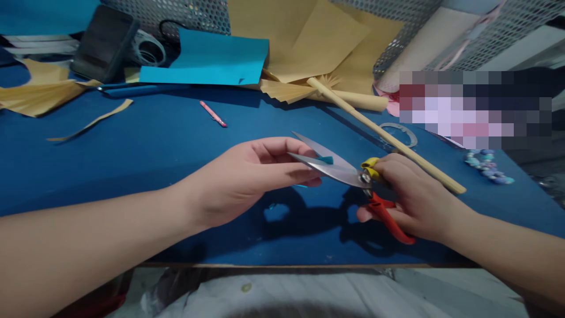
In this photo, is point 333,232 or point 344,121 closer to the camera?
point 333,232

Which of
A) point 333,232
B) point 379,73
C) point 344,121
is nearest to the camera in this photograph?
point 333,232

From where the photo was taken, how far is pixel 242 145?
0.12 meters

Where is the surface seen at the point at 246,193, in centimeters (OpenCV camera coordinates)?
(-2.4, 2.7, 8.5)

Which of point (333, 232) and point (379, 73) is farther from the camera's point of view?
point (379, 73)

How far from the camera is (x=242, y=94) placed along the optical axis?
0.30m

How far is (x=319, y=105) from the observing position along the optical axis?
1.031 feet

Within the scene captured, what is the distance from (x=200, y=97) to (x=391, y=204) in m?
0.38

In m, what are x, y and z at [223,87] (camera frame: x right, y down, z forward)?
(-0.133, -0.208, 0.299)

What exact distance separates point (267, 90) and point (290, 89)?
1.85 inches

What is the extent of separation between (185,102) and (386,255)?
43.5 cm

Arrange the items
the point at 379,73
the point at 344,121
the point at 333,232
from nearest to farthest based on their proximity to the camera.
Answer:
the point at 333,232 < the point at 344,121 < the point at 379,73

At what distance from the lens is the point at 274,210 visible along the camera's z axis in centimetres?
17.5

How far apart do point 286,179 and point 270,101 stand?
0.28m

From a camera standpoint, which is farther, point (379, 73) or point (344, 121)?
point (379, 73)

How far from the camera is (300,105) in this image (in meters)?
0.30

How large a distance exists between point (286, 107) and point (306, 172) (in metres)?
0.26

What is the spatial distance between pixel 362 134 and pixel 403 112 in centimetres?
13.4

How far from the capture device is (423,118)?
0.990ft

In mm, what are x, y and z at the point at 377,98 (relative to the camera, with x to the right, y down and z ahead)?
(210, -186, 317)

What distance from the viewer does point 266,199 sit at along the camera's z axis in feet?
0.59

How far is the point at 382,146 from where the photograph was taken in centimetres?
27.2

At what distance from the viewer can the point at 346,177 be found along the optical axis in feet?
0.35
